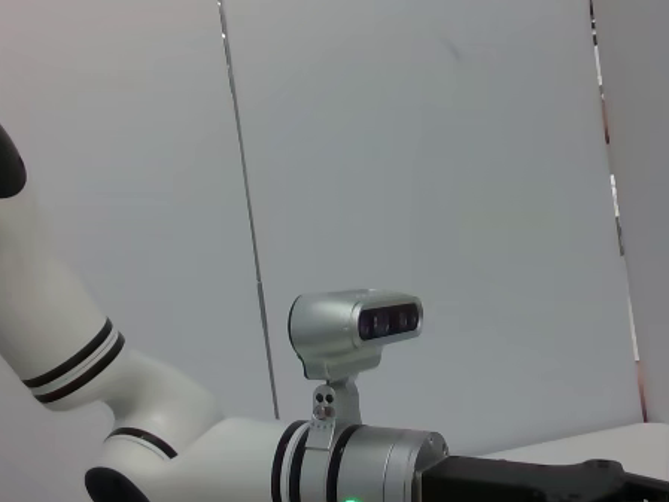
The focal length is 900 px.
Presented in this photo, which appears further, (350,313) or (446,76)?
(446,76)

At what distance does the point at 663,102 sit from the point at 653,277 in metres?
0.191

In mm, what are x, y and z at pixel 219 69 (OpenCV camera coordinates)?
(-112, -179, 889)

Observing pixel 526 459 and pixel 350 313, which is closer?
pixel 350 313

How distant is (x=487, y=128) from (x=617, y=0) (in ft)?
0.620

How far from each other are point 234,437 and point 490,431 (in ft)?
1.526

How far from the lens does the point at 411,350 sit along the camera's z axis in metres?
0.952

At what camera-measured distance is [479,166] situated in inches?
37.76

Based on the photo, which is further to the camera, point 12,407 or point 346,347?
point 12,407

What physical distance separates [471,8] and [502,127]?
13.0 centimetres

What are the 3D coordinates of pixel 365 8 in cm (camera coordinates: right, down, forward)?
(3.2, -24.9, 92.0)

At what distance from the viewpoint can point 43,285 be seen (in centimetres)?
56.4

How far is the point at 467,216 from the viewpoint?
0.959 meters

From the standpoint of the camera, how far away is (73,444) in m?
0.869

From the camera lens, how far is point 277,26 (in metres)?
0.900

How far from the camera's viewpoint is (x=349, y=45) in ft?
3.011

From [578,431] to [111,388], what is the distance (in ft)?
1.961

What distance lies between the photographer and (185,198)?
887mm

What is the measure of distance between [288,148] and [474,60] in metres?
0.223

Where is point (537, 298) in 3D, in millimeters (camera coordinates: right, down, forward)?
(223, 53, 984)

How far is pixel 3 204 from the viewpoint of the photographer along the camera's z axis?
1.795ft
